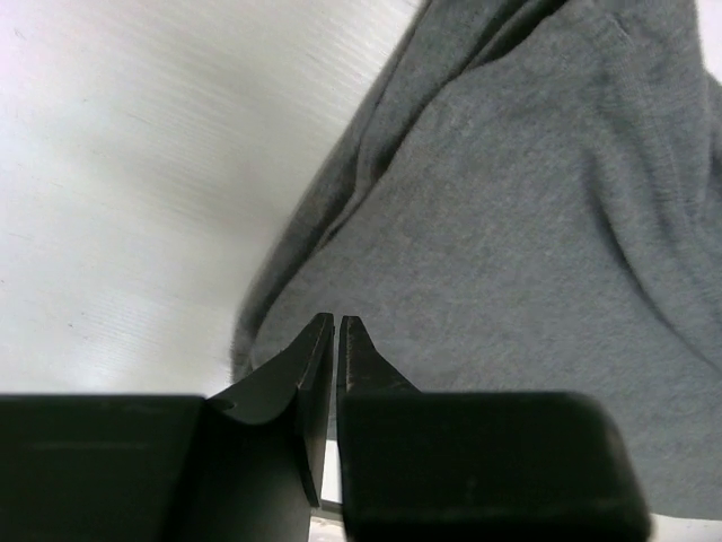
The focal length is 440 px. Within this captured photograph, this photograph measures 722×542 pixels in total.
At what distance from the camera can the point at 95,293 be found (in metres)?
0.21

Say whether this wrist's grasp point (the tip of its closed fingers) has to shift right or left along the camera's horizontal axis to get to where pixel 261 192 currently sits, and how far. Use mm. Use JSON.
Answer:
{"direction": "left", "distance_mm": 32}

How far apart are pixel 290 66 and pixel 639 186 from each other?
14.5 cm

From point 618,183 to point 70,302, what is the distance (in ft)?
0.84

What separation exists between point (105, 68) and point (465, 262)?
0.16 meters

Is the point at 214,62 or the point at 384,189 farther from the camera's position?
the point at 384,189

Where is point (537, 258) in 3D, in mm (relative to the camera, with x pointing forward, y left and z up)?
(194, -81, 8)

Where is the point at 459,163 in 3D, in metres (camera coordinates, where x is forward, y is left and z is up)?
(0.173, -0.042, 0.044)

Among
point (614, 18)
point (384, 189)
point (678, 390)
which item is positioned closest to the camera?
point (614, 18)

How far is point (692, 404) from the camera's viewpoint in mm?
268

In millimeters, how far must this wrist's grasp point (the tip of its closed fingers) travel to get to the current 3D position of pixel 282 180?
65

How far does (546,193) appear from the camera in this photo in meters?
0.18

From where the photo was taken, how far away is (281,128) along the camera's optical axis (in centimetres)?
16.3

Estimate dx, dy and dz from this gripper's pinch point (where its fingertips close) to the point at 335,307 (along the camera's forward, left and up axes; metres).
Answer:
(0.072, 0.003, 0.001)

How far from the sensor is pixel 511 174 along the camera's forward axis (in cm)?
17.6

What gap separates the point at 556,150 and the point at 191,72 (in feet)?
0.45

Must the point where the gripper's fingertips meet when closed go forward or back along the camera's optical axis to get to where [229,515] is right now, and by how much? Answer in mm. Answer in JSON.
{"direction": "back", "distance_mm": 108}

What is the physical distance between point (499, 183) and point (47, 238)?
19.5 cm

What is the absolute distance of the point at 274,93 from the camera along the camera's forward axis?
6.09 inches

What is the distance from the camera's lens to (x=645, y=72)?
14.9cm

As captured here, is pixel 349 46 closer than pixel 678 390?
Yes

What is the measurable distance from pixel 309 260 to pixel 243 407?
13.2 centimetres

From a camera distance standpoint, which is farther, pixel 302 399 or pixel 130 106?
pixel 130 106

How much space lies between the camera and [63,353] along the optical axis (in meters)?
0.24

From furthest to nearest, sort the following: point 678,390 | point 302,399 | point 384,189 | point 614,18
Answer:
point 678,390 > point 384,189 > point 614,18 > point 302,399

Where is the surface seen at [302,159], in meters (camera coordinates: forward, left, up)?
(0.171, 0.019, 0.045)

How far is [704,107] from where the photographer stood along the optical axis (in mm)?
155
